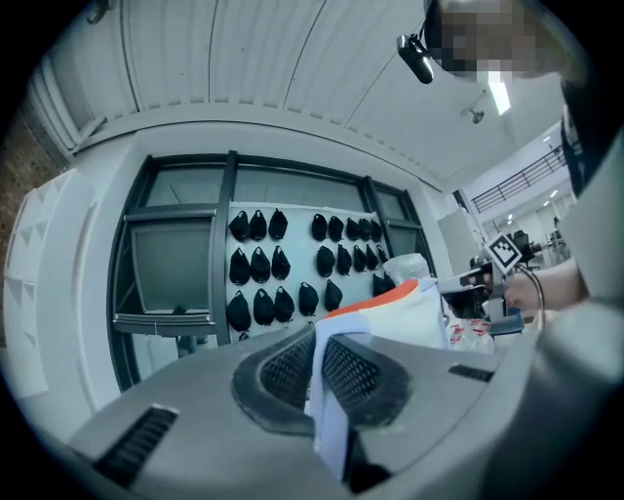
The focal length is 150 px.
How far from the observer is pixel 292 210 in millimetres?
1336

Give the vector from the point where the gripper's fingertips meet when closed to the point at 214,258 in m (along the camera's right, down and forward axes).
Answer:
(-0.667, -0.001, 0.758)

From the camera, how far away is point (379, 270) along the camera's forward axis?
4.871 ft

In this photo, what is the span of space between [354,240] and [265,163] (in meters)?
1.242

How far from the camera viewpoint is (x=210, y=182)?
119.4 cm

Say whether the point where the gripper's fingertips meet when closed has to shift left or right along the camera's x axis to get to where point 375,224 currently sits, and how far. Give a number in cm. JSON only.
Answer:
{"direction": "right", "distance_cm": 71.6}

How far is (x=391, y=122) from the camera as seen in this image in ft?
4.315

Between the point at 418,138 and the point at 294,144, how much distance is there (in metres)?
1.756

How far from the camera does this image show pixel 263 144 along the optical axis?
1208 millimetres

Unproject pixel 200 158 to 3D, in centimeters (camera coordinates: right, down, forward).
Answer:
(-112.9, -92.0, 111.3)

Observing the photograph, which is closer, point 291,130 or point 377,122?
point 291,130

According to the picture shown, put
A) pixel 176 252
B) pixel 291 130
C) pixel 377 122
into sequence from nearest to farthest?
pixel 176 252 → pixel 291 130 → pixel 377 122

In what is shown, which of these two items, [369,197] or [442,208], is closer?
[369,197]

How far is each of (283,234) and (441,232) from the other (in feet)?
7.101

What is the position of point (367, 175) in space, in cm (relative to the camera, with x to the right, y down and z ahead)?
(73.8, -102.7, 181.3)

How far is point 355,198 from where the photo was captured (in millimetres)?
1837

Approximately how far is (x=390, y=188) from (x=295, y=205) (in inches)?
66.47

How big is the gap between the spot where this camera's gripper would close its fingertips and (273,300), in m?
1.027

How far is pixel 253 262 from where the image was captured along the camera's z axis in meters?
1.008

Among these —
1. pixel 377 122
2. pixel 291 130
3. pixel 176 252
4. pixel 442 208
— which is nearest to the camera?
pixel 176 252

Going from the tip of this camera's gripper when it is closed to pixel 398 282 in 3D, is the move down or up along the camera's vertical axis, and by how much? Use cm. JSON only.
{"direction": "down", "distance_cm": 17.8}

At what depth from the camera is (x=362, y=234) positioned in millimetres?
1508

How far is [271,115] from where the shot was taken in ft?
3.533

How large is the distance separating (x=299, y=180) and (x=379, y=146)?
1179 millimetres

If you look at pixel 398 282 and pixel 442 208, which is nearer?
pixel 398 282

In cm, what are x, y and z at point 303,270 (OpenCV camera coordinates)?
(-7.7, 17.0, 119.9)

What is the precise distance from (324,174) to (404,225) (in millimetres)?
1256
